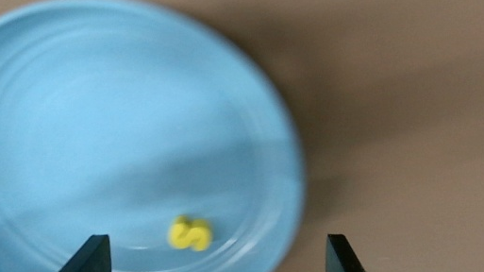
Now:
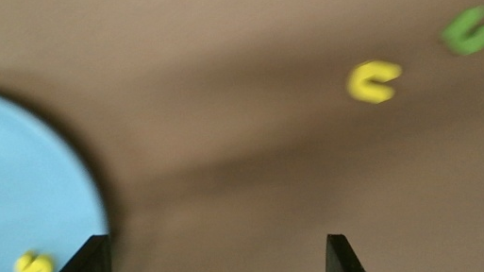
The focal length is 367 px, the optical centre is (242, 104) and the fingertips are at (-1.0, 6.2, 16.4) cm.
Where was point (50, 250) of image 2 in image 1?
[205, 215]
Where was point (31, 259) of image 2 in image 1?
[187, 225]
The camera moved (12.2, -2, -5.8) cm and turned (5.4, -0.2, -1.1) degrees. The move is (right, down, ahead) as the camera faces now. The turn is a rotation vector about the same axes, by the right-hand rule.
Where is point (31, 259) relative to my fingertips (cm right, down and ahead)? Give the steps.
Match in image 1: (187, 225)
Lens distortion: small
Corrected for the turn = (187, 225) rotated by (-5.4, 0.2, 1.1) degrees = (184, 263)
Shift in x = 184 − 31 = 153 px
Pixels from centre = 184 − 242 = -58 px
Depth = (focal length × move right − pixels from centre × move ahead) ÷ shift = (367 × 12.2 − (-58) × (-5.8)) ÷ 153 = (4477.4 − 336.4) ÷ 153 = 4141 ÷ 153 = 27.1 cm
Right of the camera ≈ -15.8 cm
Down from the camera ≈ 11.6 cm
From the fingertips = (right, down, depth) − fingertips = (-15.8, 11.6, 27.1) − (-1.0, 6.2, 16.4) = (-14.8, 5.4, 10.7) cm
Between the fingers? no
